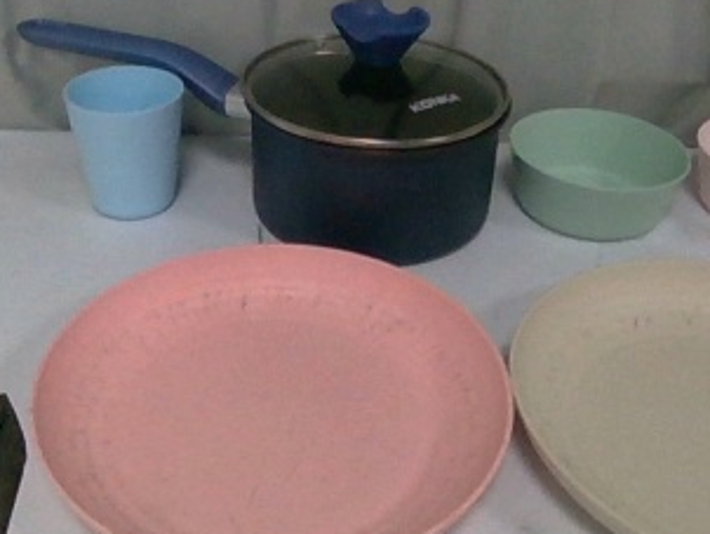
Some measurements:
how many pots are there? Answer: there is one pot.
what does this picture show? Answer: a dark pot with a glass lid and blue handle sits on a pale surface with a light blue cup, a green bowl, a pink plate and a beige plate, in front of a greyish curtain-like backdrop.
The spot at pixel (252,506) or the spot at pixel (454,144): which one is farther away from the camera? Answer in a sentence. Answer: My answer is the spot at pixel (454,144).
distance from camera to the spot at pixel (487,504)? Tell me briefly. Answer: Around 43.2 cm.
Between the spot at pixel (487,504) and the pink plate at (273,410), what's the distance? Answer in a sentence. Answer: The distance is about 11.1 cm.
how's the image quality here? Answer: a bit soft and grainy
